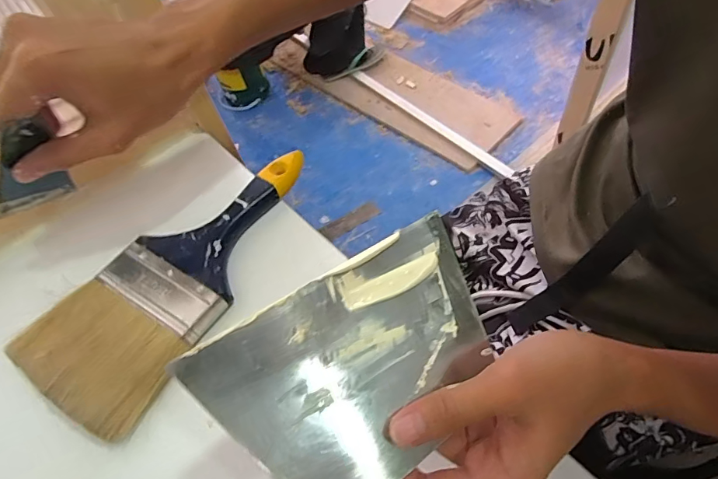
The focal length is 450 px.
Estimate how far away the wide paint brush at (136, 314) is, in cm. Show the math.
Opposite edges: (53, 404), (303, 154)
Real size parallel to the image plane ~ 27.2 cm
Size in the image = sqrt((303 - 53)**2 + (404 - 154)**2) = 354 px
Depth = focal length * real size / size in the image = 450 * 27.2 / 354 = 34.6 cm
